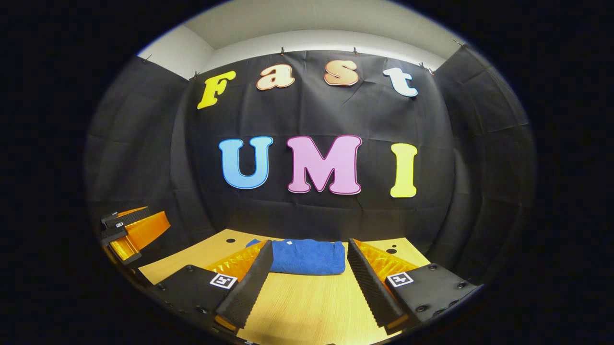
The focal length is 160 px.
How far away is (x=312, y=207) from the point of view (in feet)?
2.524

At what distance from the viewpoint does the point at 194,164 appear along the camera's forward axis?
811mm

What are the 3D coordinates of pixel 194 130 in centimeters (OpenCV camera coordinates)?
(-77.9, -35.8, 79.9)

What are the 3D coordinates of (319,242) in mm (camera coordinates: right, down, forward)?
(59, 408, 771)

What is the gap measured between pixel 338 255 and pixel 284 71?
4.008 ft

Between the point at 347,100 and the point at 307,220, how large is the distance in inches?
30.19

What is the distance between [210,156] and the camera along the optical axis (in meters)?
0.811

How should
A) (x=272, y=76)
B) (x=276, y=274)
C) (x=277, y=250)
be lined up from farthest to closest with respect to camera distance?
(x=272, y=76) > (x=277, y=250) > (x=276, y=274)

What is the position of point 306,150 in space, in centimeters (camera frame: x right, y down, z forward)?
(-0.8, -14.6, 73.9)

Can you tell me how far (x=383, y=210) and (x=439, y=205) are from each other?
1.300 ft

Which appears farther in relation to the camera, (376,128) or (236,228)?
(236,228)

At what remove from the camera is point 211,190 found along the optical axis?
836 millimetres

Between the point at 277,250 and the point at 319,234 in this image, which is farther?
the point at 319,234

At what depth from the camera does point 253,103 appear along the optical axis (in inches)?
30.68

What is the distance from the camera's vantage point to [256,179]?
78.6cm

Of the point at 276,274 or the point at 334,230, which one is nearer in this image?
the point at 276,274

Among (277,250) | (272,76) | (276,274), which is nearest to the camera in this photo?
(276,274)

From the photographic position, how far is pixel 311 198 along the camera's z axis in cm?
76.3

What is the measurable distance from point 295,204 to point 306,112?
1.801 feet

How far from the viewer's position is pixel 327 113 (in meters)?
0.728

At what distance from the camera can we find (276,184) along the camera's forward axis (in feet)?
2.563

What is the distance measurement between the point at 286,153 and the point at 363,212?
51.8cm

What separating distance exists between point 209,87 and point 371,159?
1.241 metres
